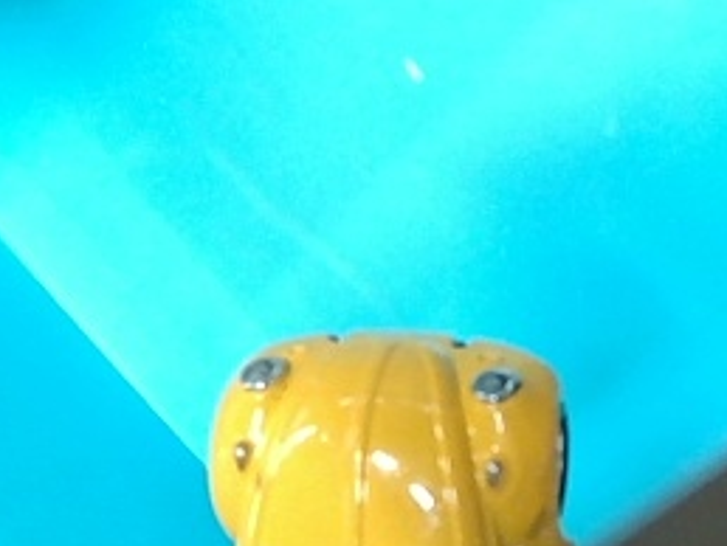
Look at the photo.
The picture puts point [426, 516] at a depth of 5.0 inches.
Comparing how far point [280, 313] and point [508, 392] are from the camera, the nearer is point [508, 392].
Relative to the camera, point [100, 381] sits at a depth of 13.8 inches.
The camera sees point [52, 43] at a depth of 14.0 inches.
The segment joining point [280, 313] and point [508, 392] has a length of 8.5 inches.
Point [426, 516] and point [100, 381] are 9.5 inches apart.
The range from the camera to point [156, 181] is 13.9 inches.
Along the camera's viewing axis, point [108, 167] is 14.1 inches out.
